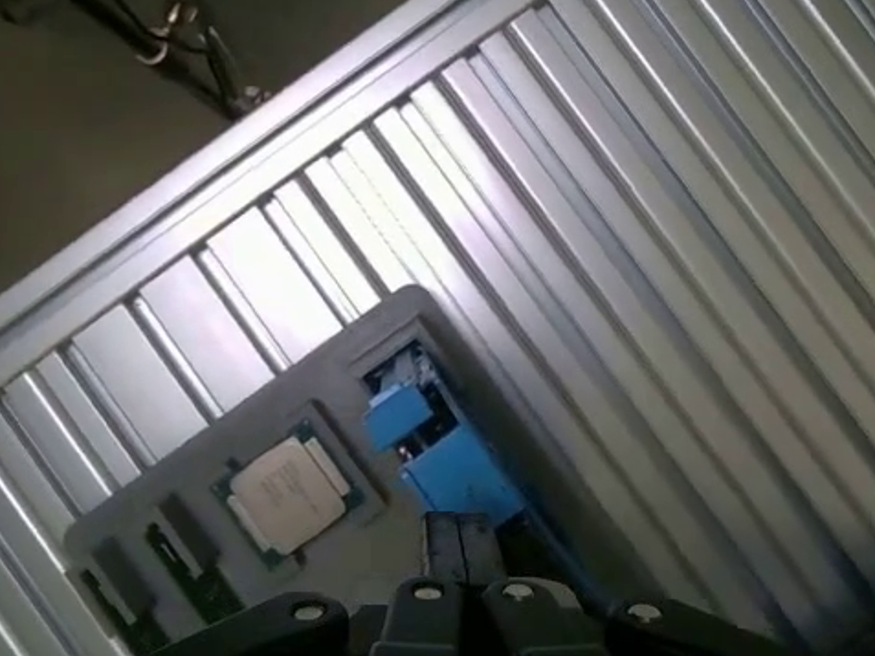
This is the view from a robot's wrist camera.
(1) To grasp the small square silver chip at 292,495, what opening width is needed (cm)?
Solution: 4.7
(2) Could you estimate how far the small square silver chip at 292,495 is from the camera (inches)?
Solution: 12.3
